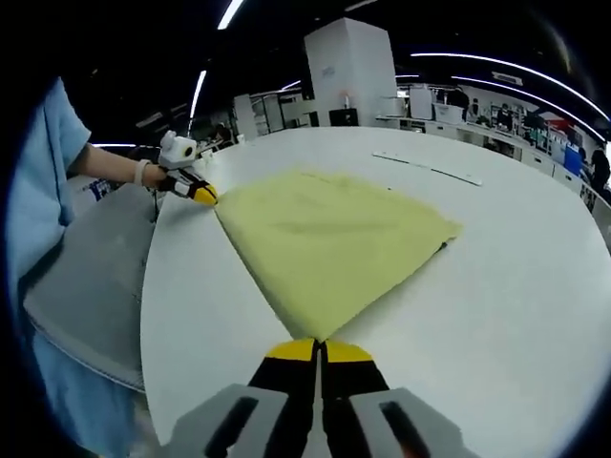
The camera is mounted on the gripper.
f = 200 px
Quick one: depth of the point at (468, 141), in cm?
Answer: Depth: 181.7 centimeters.
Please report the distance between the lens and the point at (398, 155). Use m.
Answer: It's 0.476 meters away.
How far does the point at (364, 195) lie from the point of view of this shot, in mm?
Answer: 287 millimeters from the camera.
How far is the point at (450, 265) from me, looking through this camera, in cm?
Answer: 16.2 centimeters or so.
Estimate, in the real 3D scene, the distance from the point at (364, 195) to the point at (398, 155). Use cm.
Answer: That's roughly 29.6 centimeters.
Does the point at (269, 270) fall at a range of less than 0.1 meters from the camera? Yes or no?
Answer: no
